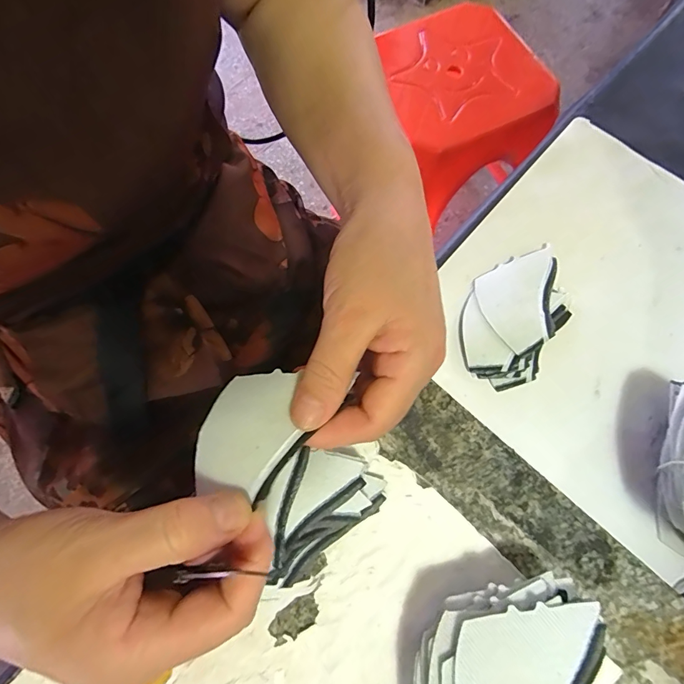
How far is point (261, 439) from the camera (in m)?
0.20
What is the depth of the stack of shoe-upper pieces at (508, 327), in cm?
32.6
